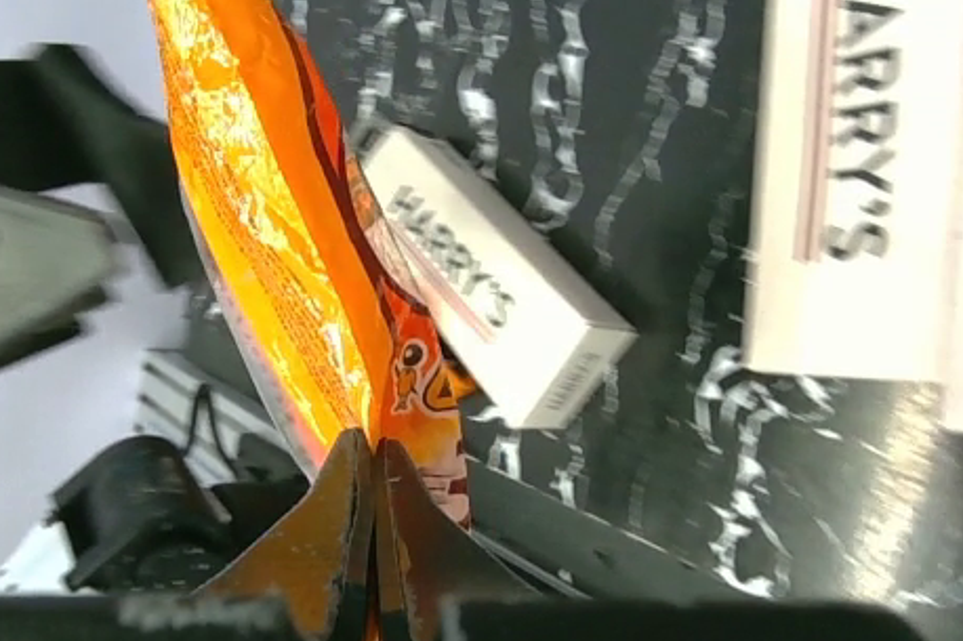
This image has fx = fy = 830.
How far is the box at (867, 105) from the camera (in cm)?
24.1
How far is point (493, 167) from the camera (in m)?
0.413
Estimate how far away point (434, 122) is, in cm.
45.1
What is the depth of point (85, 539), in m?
0.415
